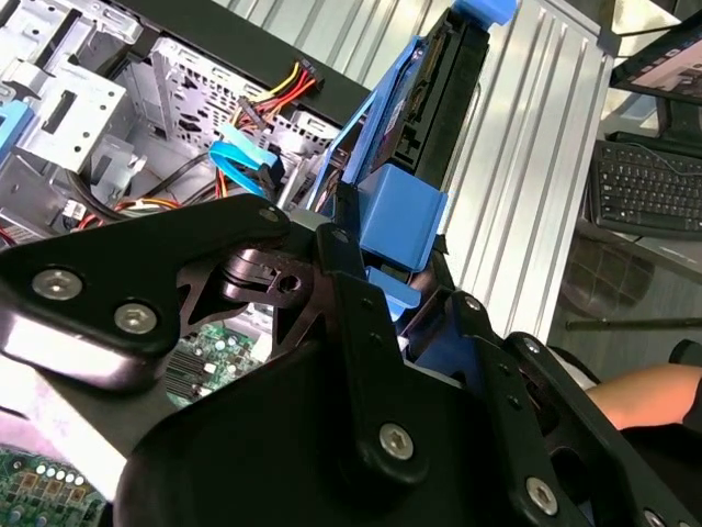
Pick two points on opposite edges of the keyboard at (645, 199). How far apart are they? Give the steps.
True size ≈ 15.5 cm
Opposite edges: (641, 236), (652, 150)
Apparent size = √((652 - 641)² + (236 - 150)²) = 87 px
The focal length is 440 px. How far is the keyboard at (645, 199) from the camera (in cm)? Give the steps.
Depth = focal length × true size / apparent size = 440 × 15.5 / 87 = 78.4 cm
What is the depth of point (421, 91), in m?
0.16
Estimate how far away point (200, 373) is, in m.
0.38
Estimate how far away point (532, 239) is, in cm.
55.3
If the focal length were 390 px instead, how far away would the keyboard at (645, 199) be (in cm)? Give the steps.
Depth = focal length × true size / apparent size = 390 × 15.5 / 87 = 69.5 cm
